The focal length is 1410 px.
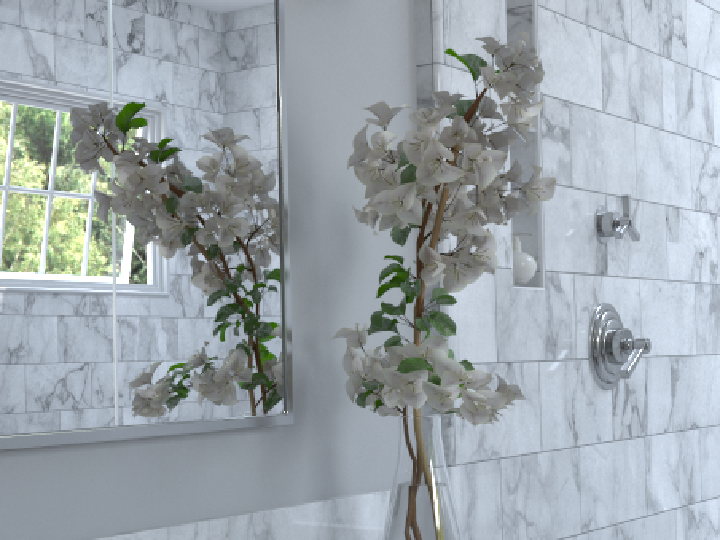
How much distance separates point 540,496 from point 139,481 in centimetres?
342

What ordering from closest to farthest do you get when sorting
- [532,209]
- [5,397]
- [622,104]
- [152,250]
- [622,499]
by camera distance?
[5,397] < [152,250] < [532,209] < [622,499] < [622,104]

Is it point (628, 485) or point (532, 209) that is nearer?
point (532, 209)

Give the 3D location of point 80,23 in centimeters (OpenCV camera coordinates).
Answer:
(-32, -29, 162)

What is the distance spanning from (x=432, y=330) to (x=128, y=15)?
83 centimetres

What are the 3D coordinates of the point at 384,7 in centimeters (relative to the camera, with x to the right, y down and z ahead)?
(4, -42, 226)

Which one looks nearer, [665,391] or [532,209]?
[532,209]

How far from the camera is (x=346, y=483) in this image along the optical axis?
210cm

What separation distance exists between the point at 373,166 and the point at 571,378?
11.1 feet

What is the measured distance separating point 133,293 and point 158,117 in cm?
23

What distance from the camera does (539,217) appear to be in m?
5.50

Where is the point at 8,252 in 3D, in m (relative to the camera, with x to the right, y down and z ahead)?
(-0.38, -0.02, 1.50)

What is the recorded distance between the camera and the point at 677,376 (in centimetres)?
539

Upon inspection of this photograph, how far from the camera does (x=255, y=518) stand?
6.14ft

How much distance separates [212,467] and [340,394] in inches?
12.6

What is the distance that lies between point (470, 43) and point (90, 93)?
14.2 ft

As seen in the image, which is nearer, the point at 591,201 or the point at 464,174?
the point at 464,174

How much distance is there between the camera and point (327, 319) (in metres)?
2.08

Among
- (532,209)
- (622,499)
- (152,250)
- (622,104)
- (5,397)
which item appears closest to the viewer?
(5,397)

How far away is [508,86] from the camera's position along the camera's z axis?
1748mm

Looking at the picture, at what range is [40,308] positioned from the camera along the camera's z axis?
154 cm

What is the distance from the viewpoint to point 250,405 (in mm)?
1865

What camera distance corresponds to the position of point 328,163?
2.10 meters
